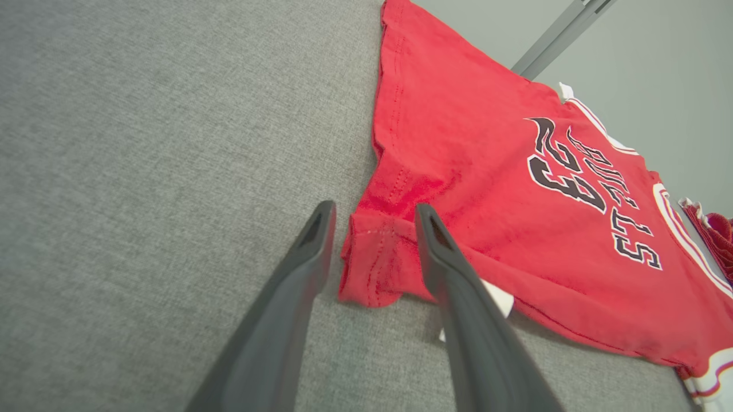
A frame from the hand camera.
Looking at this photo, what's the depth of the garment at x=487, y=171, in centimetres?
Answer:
roughly 17.4 centimetres
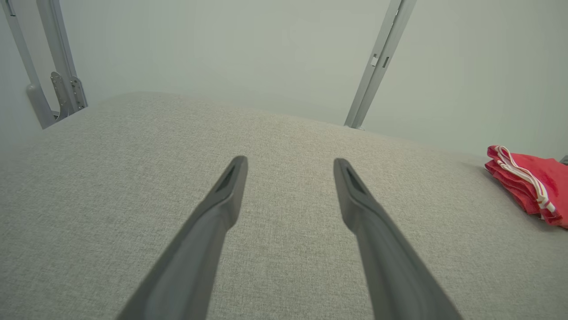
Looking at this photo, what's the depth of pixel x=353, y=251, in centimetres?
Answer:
roughly 22.1 centimetres
